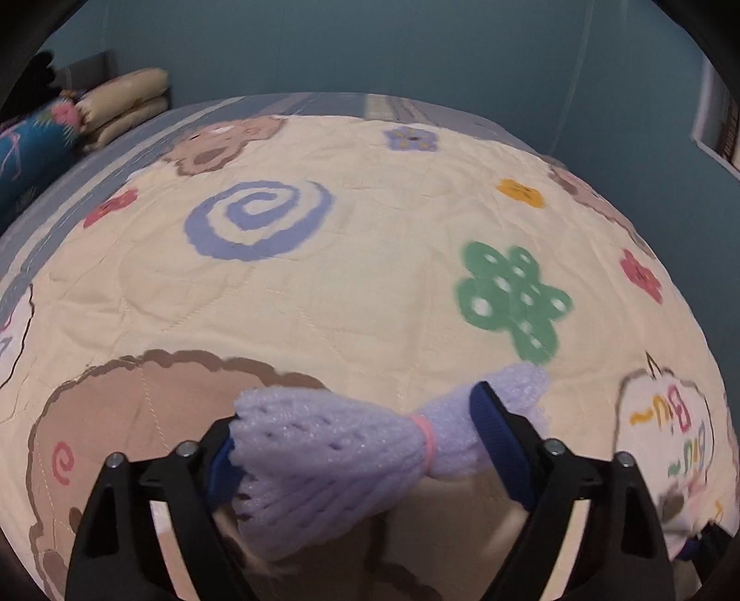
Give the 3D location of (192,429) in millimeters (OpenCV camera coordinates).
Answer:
(-78, 50, 99)

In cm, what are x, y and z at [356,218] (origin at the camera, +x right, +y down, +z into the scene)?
(-1.0, -6.8, 19.6)

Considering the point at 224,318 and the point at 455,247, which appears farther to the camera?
the point at 455,247

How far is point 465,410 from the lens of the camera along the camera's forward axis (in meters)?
0.099

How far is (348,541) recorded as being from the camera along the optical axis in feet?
0.264

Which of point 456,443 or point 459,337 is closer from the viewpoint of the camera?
point 456,443

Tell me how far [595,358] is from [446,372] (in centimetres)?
11.2

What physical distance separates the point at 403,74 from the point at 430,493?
142.4cm

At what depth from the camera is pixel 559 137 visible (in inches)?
38.87

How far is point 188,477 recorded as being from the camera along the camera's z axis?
53 millimetres

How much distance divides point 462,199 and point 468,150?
0.484ft

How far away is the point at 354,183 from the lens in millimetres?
228

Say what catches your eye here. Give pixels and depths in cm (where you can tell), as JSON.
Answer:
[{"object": "quilted bedspread", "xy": [370, 278], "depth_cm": 16.2}, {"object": "pink band", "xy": [428, 439]}]

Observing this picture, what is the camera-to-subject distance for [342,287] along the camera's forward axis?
0.513 feet

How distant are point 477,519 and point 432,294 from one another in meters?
0.118

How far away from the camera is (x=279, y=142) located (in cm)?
27.9

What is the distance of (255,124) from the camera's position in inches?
12.54

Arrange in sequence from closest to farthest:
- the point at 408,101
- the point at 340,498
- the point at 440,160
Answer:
the point at 340,498
the point at 440,160
the point at 408,101
